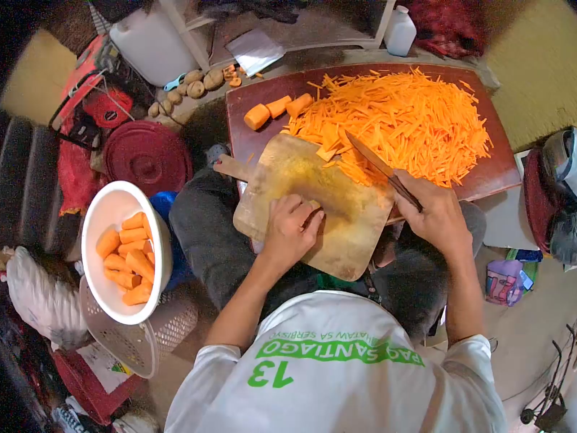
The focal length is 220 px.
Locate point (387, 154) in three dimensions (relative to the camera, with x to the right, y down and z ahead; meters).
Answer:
(0.193, -0.126, 0.395)

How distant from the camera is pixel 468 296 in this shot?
0.25 meters

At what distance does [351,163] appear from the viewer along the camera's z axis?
0.43 metres

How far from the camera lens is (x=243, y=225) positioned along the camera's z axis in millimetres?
452

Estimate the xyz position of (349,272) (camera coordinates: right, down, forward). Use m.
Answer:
(0.122, 0.113, 0.424)

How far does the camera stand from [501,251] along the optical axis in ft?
2.22

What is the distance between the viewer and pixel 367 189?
43.4 centimetres

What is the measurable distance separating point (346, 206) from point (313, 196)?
0.07 metres

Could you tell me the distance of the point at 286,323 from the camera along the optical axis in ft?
1.04

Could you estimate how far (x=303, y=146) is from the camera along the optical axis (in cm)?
45.3

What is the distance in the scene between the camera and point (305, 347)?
10.09 inches

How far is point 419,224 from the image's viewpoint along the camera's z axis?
0.28 meters

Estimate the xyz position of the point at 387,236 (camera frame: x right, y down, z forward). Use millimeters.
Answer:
(230, 45, 478)
